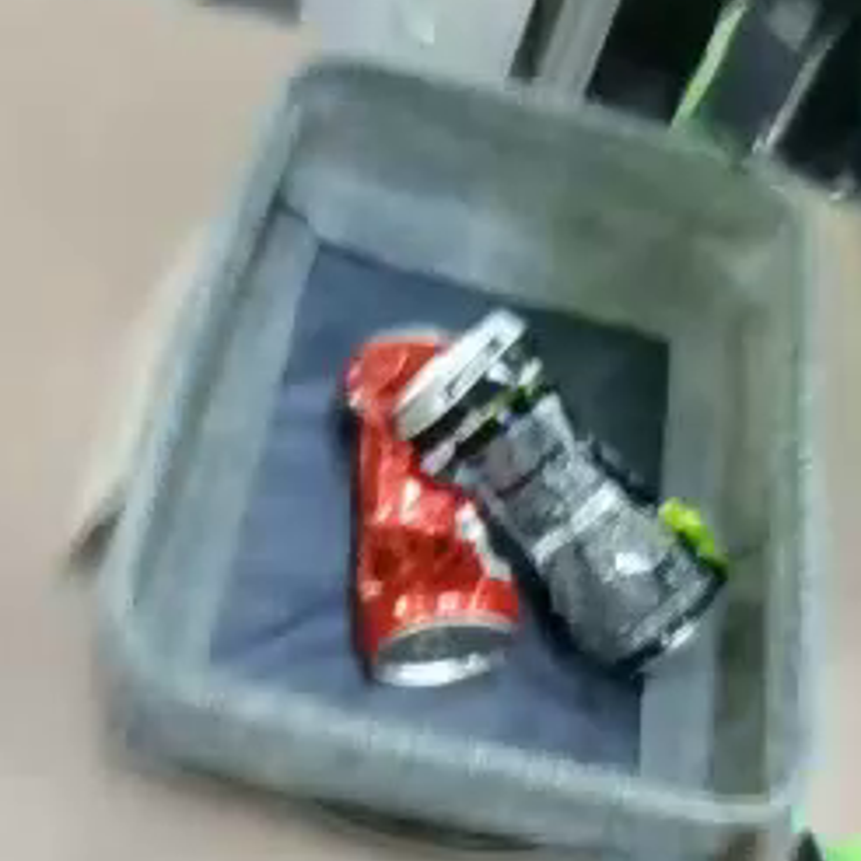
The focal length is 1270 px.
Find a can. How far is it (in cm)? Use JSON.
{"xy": [435, 596], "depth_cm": 42.4}
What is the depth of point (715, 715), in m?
0.46
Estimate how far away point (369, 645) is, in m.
0.43
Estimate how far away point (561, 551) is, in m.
0.44
